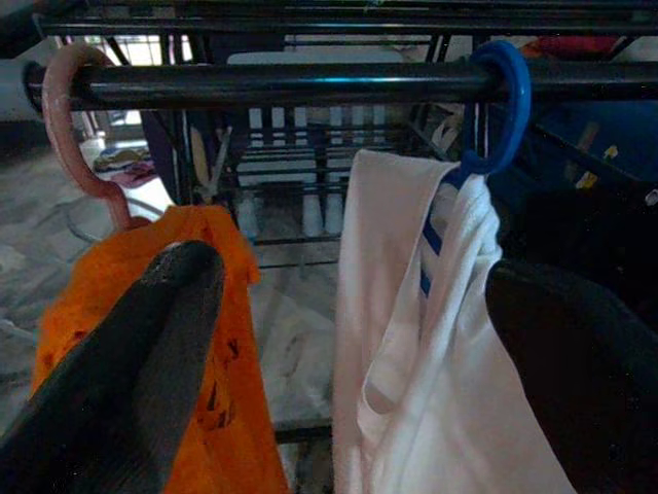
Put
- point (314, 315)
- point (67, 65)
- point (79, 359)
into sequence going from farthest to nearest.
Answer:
point (314, 315) > point (67, 65) > point (79, 359)

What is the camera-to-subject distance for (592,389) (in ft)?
0.221

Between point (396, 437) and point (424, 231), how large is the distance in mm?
132

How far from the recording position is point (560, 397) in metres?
0.076

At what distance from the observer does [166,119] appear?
2.292 feet

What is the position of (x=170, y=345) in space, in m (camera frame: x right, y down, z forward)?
(-0.027, 0.017, 0.069)

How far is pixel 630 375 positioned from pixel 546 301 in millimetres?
21

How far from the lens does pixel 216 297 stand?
9.7cm

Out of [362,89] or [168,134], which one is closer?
[362,89]

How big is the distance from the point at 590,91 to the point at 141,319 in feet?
0.771

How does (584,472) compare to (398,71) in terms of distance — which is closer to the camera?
(584,472)

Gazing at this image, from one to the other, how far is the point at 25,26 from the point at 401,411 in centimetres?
32.8

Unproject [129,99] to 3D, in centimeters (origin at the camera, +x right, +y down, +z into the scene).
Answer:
(-9.2, -6.6, 18.6)

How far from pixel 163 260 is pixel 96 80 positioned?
0.139 metres

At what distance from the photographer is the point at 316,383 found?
1007mm

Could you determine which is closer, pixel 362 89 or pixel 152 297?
pixel 152 297

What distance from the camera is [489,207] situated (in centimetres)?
23.2

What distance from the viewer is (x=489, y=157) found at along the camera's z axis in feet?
0.708

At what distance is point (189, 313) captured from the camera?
3.07 inches

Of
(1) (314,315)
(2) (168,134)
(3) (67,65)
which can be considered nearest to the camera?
(3) (67,65)

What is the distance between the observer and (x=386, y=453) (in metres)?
0.231

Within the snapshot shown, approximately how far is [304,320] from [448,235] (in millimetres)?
976

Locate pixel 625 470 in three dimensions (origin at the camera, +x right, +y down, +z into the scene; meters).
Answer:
(0.044, 0.034, 0.062)
